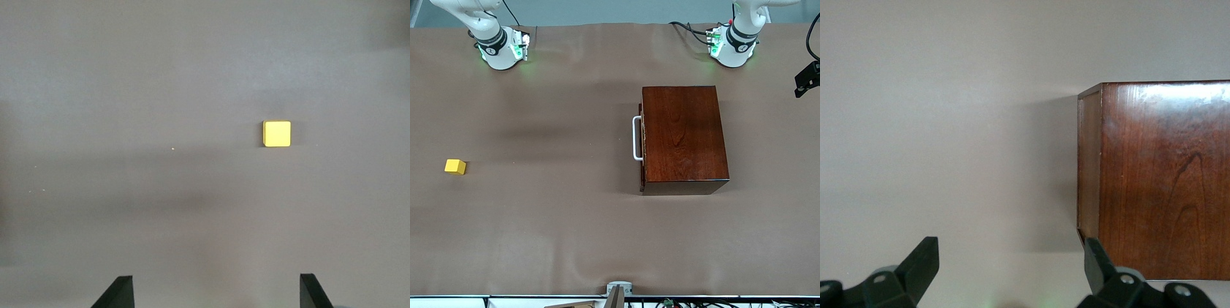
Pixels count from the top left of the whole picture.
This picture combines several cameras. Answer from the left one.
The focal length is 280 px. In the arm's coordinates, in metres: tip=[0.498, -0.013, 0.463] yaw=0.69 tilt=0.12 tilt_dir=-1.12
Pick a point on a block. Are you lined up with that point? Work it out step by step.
Block: pixel (277, 133)
Spot straight below the gripper: (234, 154)
Gap right in the image ≈ 0.086 m
Gap up in the image ≈ 0.048 m
Image right, in the arm's axes = (cos(yaw), sin(yaw)) = (cos(0.69), sin(0.69)) = (0.771, 0.637)
Image up, in the arm's axes = (-sin(yaw), cos(yaw)) = (-0.637, 0.771)
Move = gap right · image right + gap up · image up = 0.086 · (0.771, 0.637) + 0.048 · (-0.637, 0.771) = (0.036, 0.092) m
New position = tip + move = (0.498, -0.013) + (0.036, 0.092) = (0.534, 0.079) m
Length of the move = √(0.036² + 0.092²) = 0.099 m
Lined up (within 0.02 m)? 0.099 ≥ 0.02, so no
